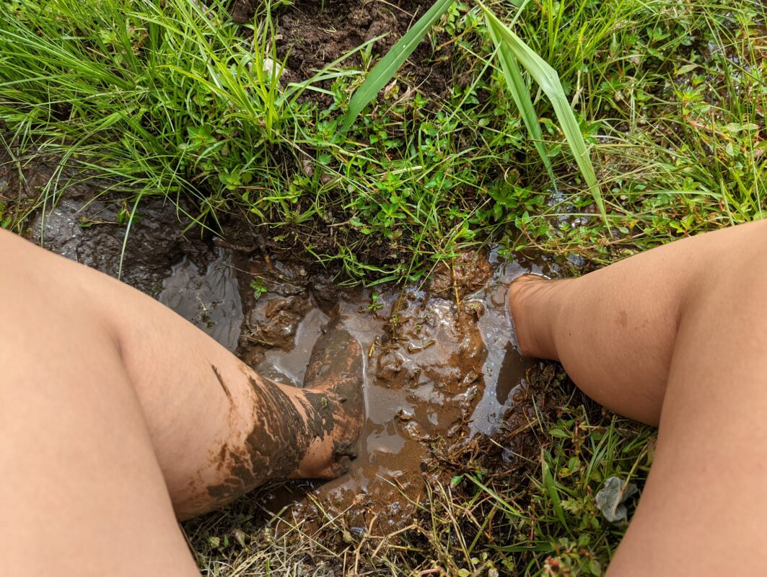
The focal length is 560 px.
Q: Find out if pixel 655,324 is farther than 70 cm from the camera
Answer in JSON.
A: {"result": false}
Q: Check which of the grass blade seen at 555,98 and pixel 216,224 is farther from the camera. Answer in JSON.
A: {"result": "pixel 216,224"}
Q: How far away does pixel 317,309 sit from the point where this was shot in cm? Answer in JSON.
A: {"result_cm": 84.1}
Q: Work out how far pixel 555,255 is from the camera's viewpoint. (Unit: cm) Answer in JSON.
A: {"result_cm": 81.3}
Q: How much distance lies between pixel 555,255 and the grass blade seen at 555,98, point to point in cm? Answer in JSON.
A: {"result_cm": 23.2}
